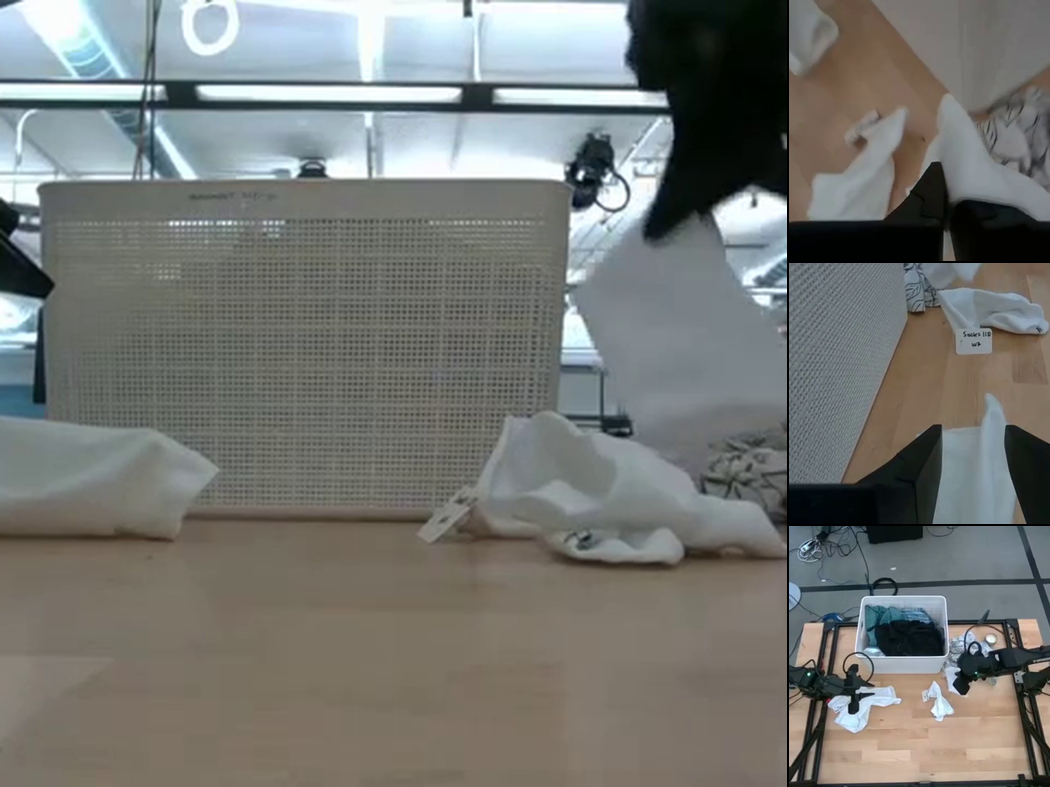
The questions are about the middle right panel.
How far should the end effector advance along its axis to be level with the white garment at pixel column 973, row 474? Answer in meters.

Roughly 0.072 meters

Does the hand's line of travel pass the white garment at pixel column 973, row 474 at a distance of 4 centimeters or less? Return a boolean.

False

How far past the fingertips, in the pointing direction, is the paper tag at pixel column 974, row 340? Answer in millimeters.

Roughly 228 millimeters

